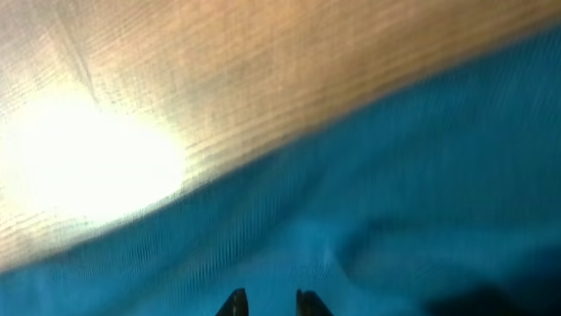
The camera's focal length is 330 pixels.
[request] Would a small move of the gripper to the camera's right take it farther from the soft pale glare?
[reply] yes
[request] If the soft pale glare gets towed away from the middle of the image, which side goes last, left or right?
[reply] right
